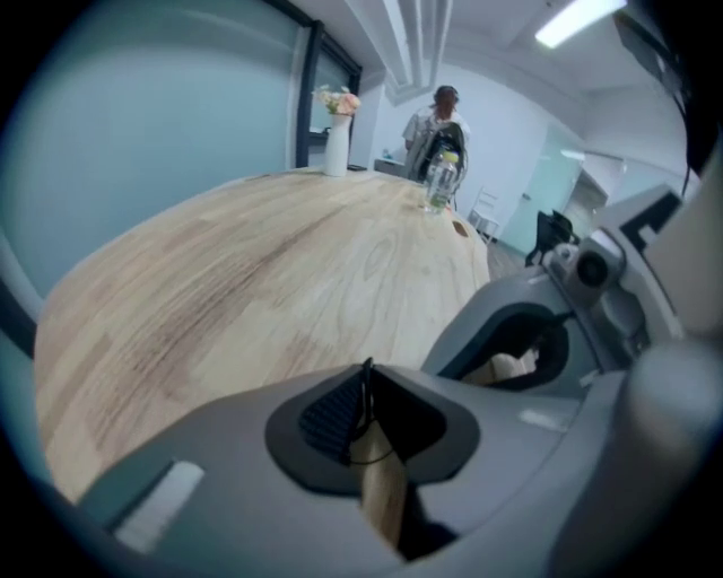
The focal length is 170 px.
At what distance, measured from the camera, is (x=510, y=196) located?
8.764 ft

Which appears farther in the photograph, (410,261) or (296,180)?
(296,180)

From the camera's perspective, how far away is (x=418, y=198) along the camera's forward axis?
24.78 inches

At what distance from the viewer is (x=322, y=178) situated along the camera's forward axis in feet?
1.918

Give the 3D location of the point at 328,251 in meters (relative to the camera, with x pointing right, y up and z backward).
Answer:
(-0.050, 0.045, -0.225)

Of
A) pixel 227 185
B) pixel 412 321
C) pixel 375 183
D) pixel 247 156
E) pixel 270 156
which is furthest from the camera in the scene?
pixel 270 156

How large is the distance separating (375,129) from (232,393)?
272.8cm

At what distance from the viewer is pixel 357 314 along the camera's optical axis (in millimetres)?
158

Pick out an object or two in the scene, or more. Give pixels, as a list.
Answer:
- water bottle (441, 182)

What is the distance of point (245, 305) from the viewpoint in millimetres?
138

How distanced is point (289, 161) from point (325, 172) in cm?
87.0

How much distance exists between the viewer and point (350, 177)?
0.694 metres

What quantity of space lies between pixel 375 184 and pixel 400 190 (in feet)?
0.365

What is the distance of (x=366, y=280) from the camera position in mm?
197

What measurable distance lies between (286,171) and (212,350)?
32.64 inches

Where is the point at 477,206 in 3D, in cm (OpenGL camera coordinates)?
(235.0, 164.8, -302.0)

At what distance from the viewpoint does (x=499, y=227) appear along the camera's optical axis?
121.99 inches

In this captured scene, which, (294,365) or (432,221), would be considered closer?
(294,365)
